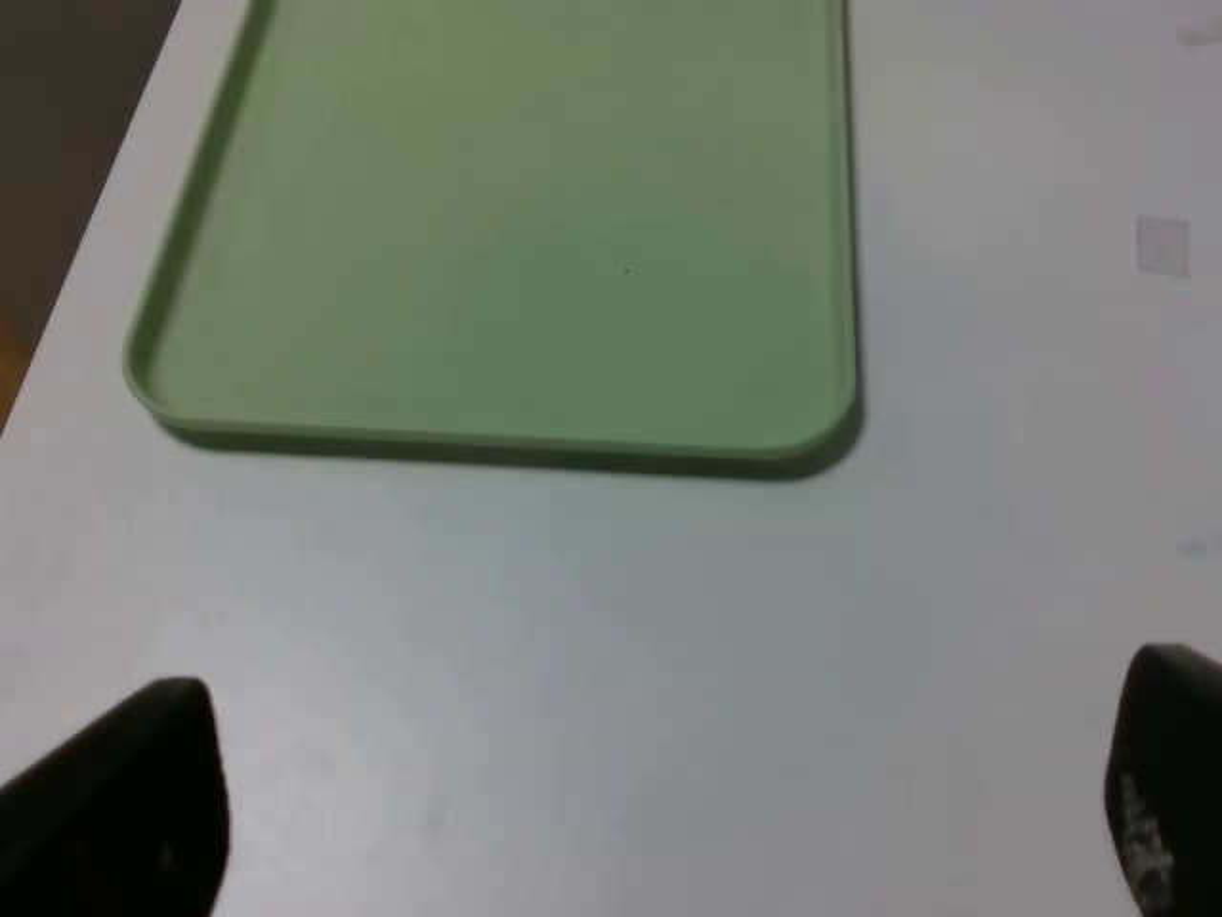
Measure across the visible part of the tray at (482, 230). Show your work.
Real size ≈ 26.0 cm
Opposite edges: (167, 237), (850, 237)
Size in pixels = 850 - 167 = 683 px
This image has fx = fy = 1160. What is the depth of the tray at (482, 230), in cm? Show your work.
Depth = focal length * real size / size in pixels = 1160 * 26.0 / 683 = 44.2 cm
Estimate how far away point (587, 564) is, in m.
0.379
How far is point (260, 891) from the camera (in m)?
0.327
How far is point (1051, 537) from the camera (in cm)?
38.2
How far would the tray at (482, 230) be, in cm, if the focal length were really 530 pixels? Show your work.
Depth = focal length * real size / size in pixels = 530 * 26.0 / 683 = 20.2 cm
